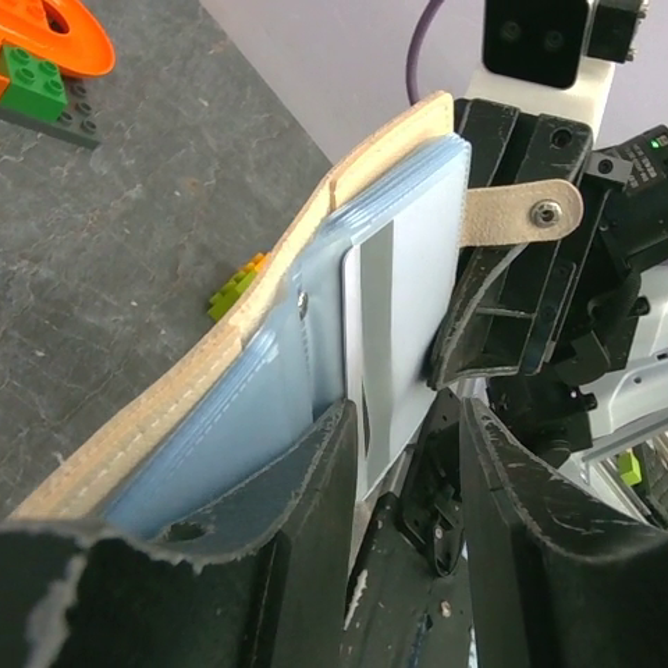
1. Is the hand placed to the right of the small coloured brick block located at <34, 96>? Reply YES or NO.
YES
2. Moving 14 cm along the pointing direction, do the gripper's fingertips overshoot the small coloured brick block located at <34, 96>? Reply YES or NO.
NO
